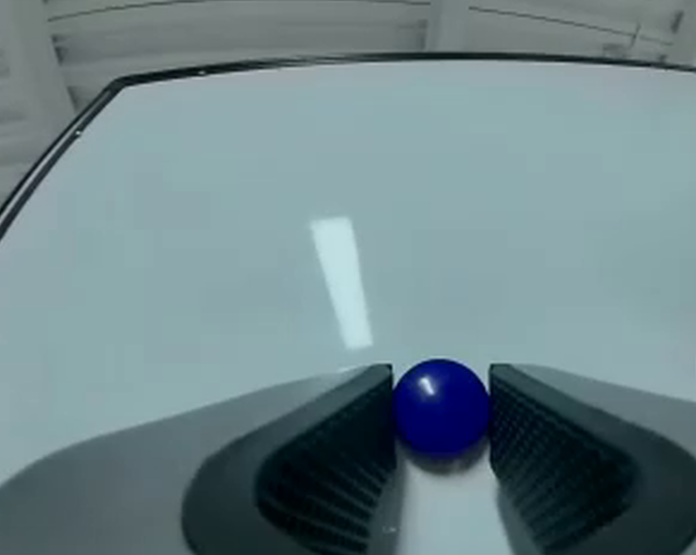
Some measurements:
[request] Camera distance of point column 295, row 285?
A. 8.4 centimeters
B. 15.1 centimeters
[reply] B
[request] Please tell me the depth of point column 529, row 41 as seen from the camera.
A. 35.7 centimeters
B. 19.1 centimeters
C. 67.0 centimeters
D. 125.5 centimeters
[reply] D
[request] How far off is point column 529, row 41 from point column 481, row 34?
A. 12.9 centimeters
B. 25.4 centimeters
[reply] B
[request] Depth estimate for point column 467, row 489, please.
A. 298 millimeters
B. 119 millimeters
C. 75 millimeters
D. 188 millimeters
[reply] B
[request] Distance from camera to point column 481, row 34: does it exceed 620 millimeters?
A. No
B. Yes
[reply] B
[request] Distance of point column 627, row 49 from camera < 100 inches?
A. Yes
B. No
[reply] A
